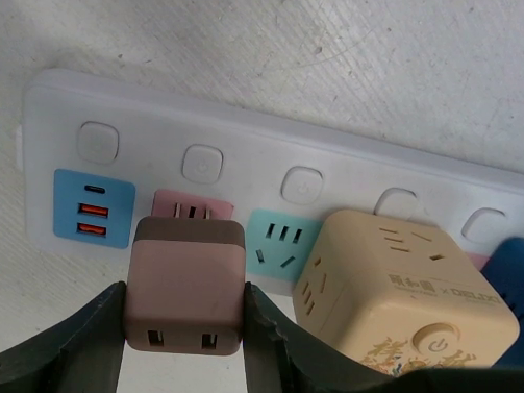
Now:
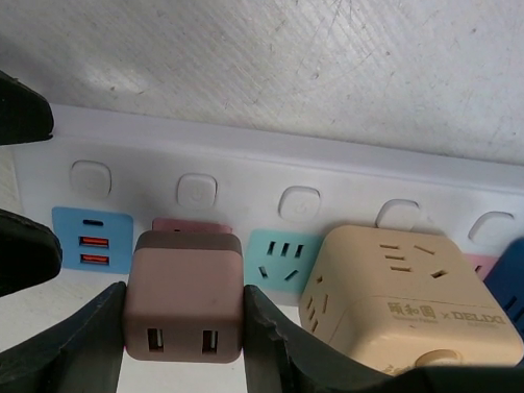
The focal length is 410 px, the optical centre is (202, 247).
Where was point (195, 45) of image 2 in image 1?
[203, 14]
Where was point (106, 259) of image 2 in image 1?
[103, 230]
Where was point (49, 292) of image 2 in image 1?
[42, 274]
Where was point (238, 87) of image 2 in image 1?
[243, 59]
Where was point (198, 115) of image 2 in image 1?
[203, 87]
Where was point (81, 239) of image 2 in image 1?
[81, 206]
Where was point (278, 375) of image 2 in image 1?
on the gripper
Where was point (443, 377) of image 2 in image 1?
on the gripper
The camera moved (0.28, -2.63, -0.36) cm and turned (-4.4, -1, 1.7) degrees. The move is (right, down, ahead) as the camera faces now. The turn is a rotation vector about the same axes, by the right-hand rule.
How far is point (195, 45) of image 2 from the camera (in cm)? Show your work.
In image 1: (203, 14)
Lens distortion: small
Without the rotation = (203, 14) rotated by (4.4, 1, -1.7) degrees = (203, -30)
Shift in y = -30 - 45 = -75 px
Pixels from centre = -30 - 247 = -277 px
Depth = (focal length * move down - pixels from centre * move ahead) / shift = (410 * (-2.63) - (-277) * (-0.36)) / (-75) = (-1078.3 - 99.72) / (-75) = -1178.02 / (-75) = 15.7 cm
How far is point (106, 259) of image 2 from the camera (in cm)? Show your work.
In image 1: (103, 230)
Lens distortion: small
Without the rotation = (103, 230) rotated by (4.4, 1, -1.7) degrees = (109, 201)
Shift in y = 201 - 259 = -58 px
Pixels from centre = 201 - 247 = -46 px
Depth = (focal length * move down - pixels from centre * move ahead) / shift = (410 * (-2.63) - (-46) * (-0.36)) / (-58) = (-1078.3 - 16.56) / (-58) = -1094.86 / (-58) = 18.9 cm
